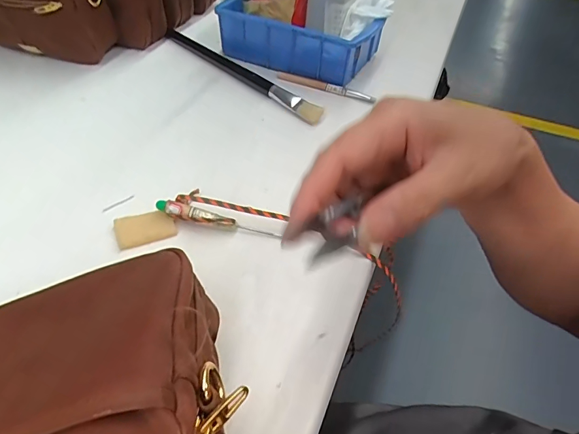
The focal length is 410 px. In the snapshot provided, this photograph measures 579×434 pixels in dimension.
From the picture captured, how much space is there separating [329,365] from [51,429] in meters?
0.176

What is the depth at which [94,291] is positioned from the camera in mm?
196

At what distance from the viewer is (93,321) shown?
176mm

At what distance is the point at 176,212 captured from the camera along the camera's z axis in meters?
0.347

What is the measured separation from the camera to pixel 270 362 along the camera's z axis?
274 millimetres

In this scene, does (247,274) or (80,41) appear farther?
(80,41)

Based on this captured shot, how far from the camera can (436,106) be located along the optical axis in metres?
0.205

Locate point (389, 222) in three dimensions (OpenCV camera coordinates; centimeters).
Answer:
(4.4, 0.2, 18.2)

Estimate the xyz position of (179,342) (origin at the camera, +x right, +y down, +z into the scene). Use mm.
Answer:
(-46, 53, 175)

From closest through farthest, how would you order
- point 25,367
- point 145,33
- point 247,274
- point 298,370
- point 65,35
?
point 25,367
point 298,370
point 247,274
point 65,35
point 145,33

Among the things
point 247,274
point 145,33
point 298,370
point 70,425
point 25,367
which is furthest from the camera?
point 145,33

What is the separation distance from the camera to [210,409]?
0.169m

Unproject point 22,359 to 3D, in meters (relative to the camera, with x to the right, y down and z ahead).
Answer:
(-0.111, 0.059, 0.172)

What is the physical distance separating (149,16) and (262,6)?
6.08 inches

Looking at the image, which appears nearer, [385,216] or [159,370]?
[159,370]

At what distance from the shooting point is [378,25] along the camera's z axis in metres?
0.510

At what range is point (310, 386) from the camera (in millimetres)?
266

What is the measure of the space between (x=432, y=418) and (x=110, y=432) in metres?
0.395

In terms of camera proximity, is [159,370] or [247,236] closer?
[159,370]

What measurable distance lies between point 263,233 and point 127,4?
38.7cm

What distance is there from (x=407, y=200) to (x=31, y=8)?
0.510 metres

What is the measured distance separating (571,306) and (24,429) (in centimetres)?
36.8

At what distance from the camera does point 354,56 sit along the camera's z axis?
49.4 cm
